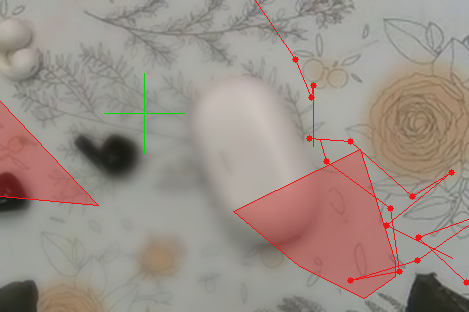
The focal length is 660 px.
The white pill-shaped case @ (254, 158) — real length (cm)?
End to end, the white pill-shaped case @ (254, 158) spans about 6.7 centimeters.
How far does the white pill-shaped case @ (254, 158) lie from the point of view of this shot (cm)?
From the lens, the white pill-shaped case @ (254, 158) is about 24.5 centimeters away.
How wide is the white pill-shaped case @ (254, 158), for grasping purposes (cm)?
The width across the white pill-shaped case @ (254, 158) works out to 3.9 centimeters.
